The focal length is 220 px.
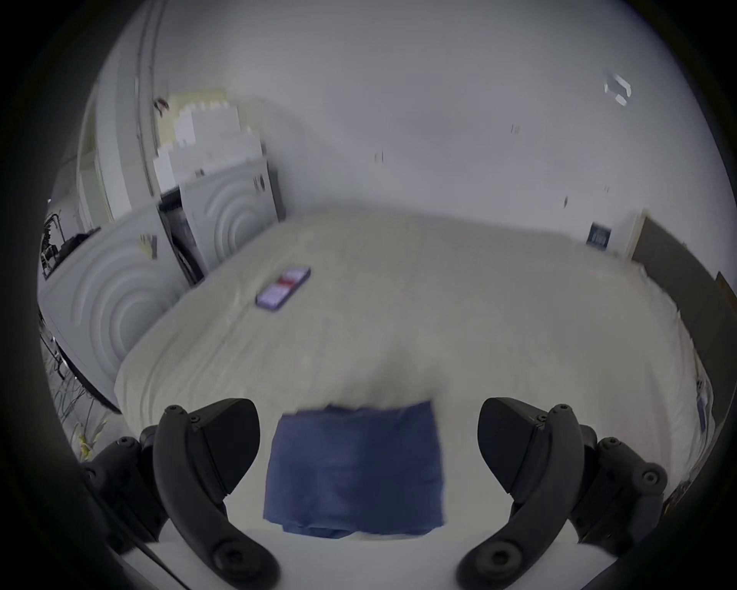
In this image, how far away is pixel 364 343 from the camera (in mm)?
430

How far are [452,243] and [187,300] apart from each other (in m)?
0.98

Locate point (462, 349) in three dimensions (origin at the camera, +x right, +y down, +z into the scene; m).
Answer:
(0.187, 0.109, 0.401)

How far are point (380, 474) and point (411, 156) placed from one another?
3.716 ft

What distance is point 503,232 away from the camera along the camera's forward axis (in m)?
0.91

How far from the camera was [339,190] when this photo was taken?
1.11m

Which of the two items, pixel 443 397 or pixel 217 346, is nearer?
pixel 443 397

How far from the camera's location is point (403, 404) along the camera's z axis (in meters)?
0.33

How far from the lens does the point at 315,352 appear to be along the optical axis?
418mm

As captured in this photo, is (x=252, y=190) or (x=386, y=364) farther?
(x=252, y=190)

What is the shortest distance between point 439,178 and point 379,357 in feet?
2.99

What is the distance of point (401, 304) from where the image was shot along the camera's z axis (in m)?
0.51

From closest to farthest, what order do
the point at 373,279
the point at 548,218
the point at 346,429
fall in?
the point at 346,429 < the point at 373,279 < the point at 548,218

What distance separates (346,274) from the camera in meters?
0.63

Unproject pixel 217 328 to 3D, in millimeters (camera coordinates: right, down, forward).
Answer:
(-391, 87, 472)

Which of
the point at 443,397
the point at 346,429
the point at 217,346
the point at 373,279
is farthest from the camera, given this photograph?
the point at 373,279

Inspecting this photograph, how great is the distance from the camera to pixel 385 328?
1.506 feet

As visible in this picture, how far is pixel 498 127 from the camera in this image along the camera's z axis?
2.195 feet

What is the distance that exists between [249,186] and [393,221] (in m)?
0.75

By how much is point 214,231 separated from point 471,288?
1002mm

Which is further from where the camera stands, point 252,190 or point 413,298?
point 252,190

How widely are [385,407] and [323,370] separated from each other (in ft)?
0.44

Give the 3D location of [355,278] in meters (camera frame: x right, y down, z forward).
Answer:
(-0.038, -0.048, 0.610)
